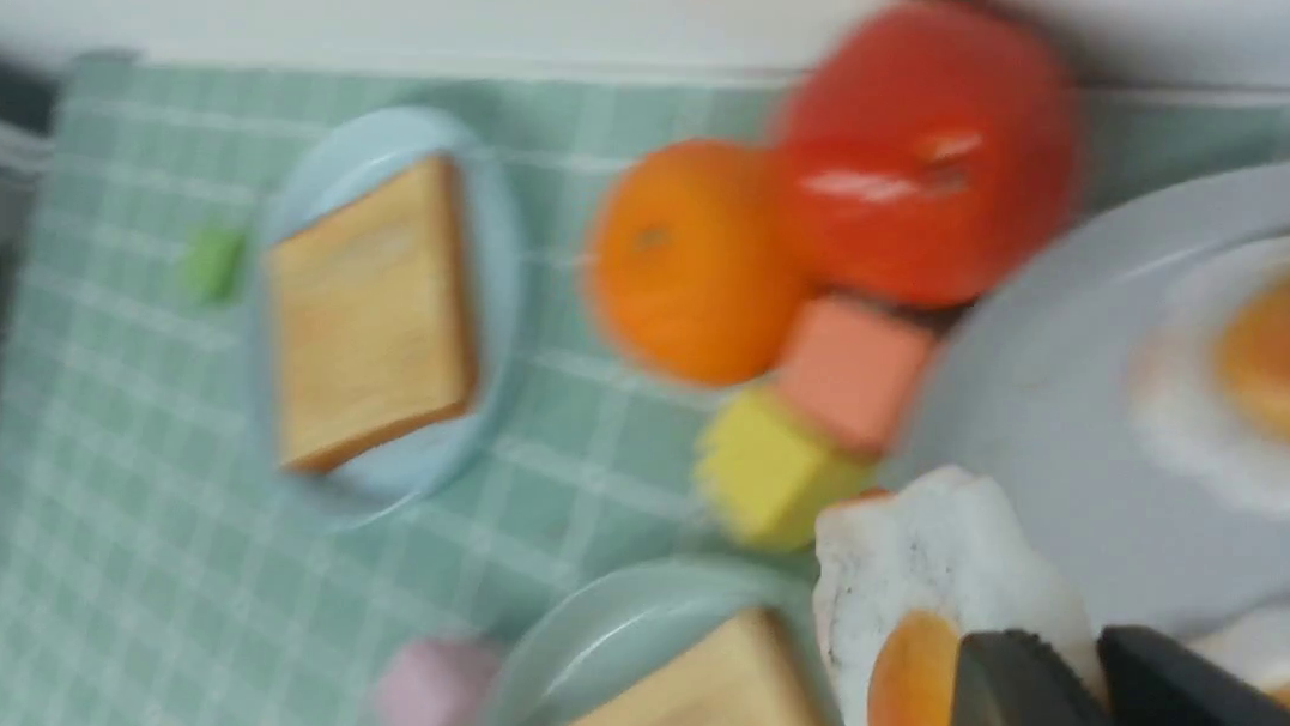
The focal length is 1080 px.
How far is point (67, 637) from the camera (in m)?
0.66
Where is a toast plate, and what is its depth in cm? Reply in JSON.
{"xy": [399, 471], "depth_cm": 48.0}
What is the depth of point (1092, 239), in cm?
28.4
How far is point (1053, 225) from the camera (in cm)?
28.2
